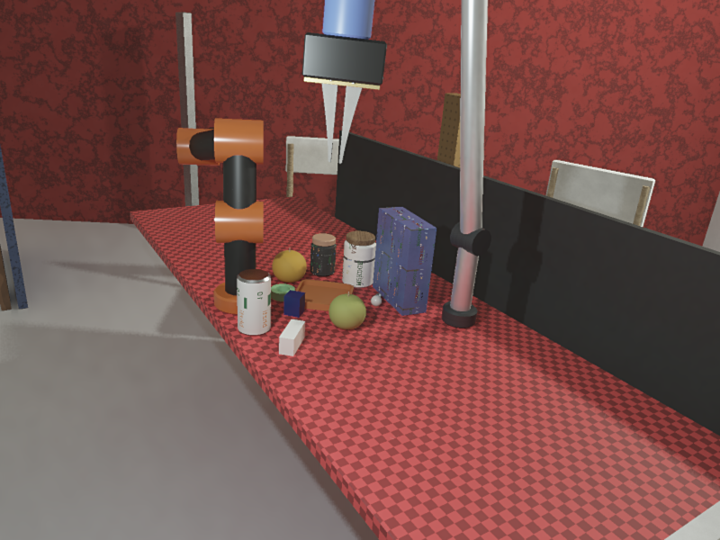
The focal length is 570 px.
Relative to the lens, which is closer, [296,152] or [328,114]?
[328,114]

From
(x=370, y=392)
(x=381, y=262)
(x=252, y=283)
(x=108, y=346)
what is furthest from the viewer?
(x=108, y=346)

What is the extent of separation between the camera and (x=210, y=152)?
1.26 meters

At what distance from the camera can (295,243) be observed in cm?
165.6

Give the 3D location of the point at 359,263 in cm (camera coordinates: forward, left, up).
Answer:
(135.9, 0.1, 1.6)

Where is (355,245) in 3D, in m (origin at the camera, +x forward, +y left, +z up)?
(1.350, 0.012, 0.059)

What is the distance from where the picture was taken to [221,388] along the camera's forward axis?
2.19 meters

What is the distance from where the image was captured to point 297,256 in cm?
136.4

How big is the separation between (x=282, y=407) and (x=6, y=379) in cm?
171.6

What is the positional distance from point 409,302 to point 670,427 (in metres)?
0.55

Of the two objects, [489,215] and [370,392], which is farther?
[489,215]

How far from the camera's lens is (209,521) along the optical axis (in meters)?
1.60

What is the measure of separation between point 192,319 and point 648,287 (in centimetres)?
205.7

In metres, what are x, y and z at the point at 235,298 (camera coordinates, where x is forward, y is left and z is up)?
(1.213, 0.267, -0.061)

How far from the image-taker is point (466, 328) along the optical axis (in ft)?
4.05

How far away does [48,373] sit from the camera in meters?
2.21

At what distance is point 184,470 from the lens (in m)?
1.78

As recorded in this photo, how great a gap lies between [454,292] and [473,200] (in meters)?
0.21

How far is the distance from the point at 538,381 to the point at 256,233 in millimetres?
624

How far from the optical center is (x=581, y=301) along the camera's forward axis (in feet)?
4.39

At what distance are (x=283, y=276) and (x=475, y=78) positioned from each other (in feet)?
2.07

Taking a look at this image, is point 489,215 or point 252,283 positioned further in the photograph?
point 489,215

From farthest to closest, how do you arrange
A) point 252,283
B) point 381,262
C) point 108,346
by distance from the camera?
point 108,346, point 381,262, point 252,283
